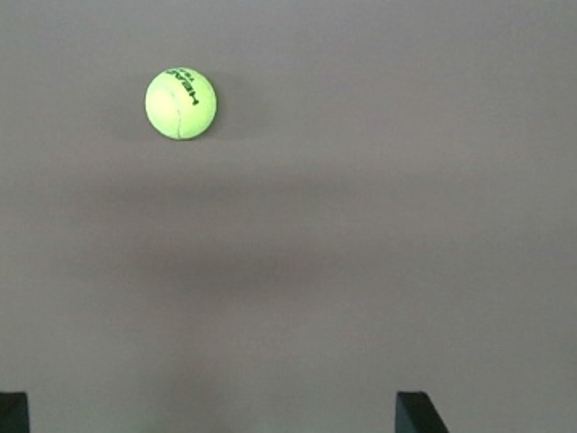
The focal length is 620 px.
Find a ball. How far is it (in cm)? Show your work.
Position in the image: (178, 97)
Endpoints: (181, 68), (181, 138)
Size in the image = 138 - 68 = 70 px
Real size ≈ 6.5 cm
Distance from the camera = focal length · real size / size in the image = 620 · 6.5 / 70 = 57.6 cm
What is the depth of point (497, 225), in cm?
64.6
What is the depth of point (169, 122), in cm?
57.1
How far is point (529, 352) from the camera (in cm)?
68.2
